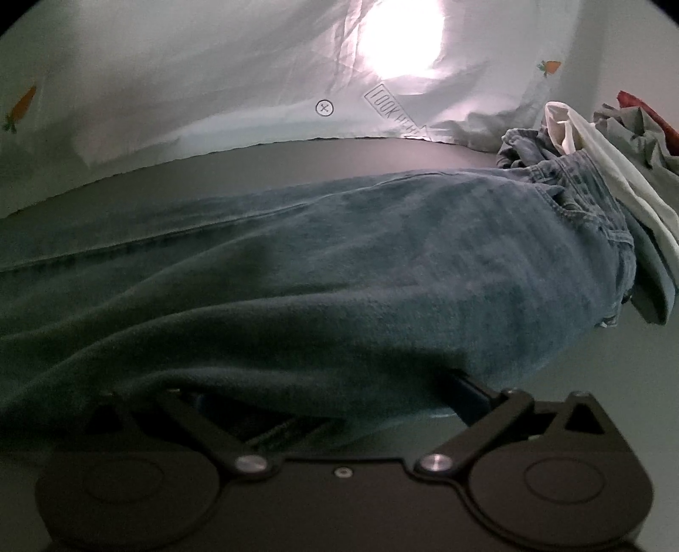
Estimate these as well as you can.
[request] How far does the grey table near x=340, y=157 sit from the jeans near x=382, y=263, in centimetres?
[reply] 24.8
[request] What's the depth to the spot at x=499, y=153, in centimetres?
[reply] 39.7
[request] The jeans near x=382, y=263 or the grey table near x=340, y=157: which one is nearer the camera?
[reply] jeans
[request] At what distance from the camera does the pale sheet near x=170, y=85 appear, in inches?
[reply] 11.0
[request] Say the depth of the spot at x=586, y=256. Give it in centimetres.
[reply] 17.9
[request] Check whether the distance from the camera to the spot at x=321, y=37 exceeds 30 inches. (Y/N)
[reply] N
